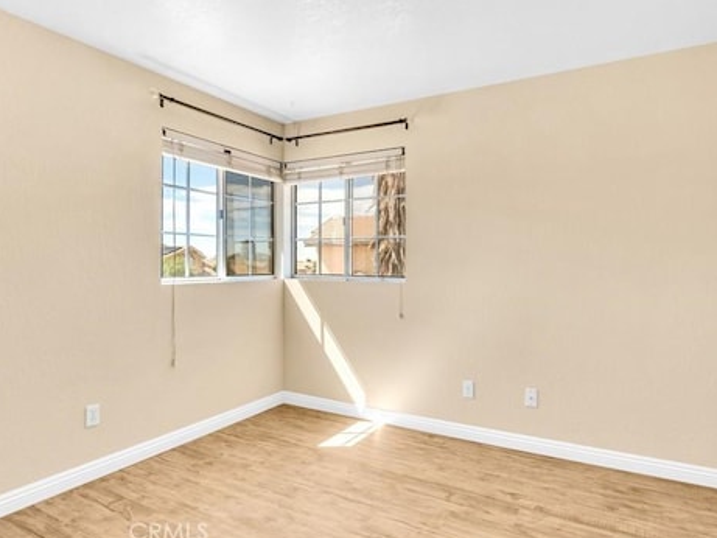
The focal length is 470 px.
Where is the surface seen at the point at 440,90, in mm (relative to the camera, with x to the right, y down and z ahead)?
(578, -1238, 3247)

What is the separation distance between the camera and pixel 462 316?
3246mm

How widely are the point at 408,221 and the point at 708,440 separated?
224cm

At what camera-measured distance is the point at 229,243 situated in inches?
145

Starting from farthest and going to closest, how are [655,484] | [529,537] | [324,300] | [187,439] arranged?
[324,300]
[187,439]
[655,484]
[529,537]

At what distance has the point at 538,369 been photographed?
297 cm

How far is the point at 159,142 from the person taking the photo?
10.0 ft

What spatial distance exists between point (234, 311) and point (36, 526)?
170 cm

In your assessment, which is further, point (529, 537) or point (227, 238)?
point (227, 238)

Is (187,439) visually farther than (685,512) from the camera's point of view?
Yes

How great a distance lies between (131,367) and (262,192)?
1.73 m

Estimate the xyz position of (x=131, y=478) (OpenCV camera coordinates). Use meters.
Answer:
(-1.27, 1.18, 2.74)

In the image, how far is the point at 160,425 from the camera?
311 centimetres

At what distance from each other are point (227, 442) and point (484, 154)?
2.61 metres

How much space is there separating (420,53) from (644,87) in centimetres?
131

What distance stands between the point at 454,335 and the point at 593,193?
4.22ft

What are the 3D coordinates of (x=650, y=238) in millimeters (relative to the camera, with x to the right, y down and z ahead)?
(1678, -174, 2619)

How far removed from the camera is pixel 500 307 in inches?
122

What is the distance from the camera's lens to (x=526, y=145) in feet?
9.82

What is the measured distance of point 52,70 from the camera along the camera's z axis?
99.9 inches

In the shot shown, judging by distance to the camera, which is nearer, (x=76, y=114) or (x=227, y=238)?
(x=76, y=114)

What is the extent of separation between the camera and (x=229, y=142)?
3.54 m

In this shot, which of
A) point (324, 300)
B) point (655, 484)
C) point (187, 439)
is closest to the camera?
point (655, 484)
